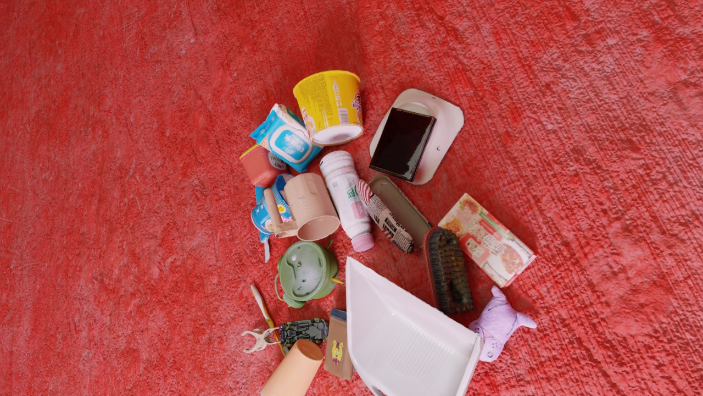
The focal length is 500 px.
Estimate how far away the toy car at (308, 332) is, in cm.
97.3
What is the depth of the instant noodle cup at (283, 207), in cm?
105.3
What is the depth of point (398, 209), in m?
0.850
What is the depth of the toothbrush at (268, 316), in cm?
104.1
